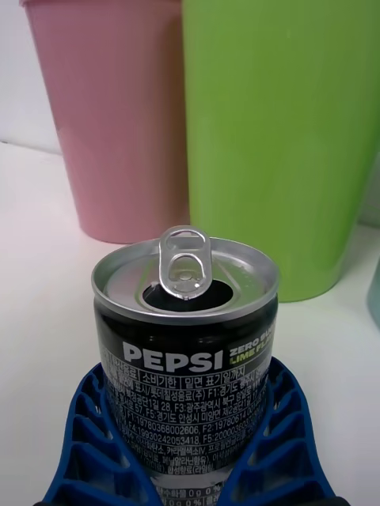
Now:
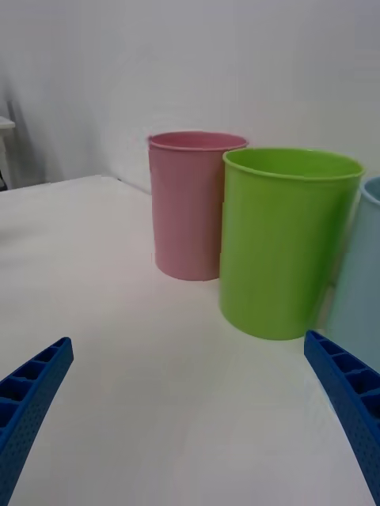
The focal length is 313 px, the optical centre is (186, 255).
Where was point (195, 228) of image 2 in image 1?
[136, 155]
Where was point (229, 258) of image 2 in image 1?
[212, 182]
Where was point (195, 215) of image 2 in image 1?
[133, 131]
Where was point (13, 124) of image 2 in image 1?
out of view
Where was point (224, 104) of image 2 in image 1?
out of view
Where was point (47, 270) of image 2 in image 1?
out of view
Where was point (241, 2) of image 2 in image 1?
out of view
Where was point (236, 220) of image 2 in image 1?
[221, 100]
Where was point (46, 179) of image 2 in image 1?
out of view
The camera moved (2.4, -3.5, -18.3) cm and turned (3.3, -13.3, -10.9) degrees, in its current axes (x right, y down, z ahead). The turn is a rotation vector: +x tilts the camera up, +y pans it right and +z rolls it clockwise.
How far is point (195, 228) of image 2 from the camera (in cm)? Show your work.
Match in image 1: (136, 155)
Lens distortion: small
Corrected for the turn = (136, 155) rotated by (-3.3, 13.3, 10.9) degrees = (227, 174)
Parallax in y = 174 - 228 = -54 px
Pixels from centre = 174 - 255 = -81 px
Depth = (focal length * move down - pixels from centre * move ahead) / parallax = (313 * (-3.5) - (-81) * (-18.3)) / (-54) = (-1095.5 - 1482.3) / (-54) = -2577.8 / (-54) = 47.7 cm
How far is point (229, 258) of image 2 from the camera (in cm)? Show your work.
Match in image 1: (212, 182)
Lens distortion: small
Corrected for the turn = (212, 182) rotated by (-3.3, 13.3, 10.9) degrees = (299, 211)
Parallax in x = 299 - 229 = 70 px
Pixels from centre = 299 - 186 = 113 px
Depth = (focal length * move right - pixels from centre * move ahead) / parallax = (313 * 2.4 - 113 * (-18.3)) / 70 = (751.2 - (-2067.9)) / 70 = 2819.1 / 70 = 40.3 cm
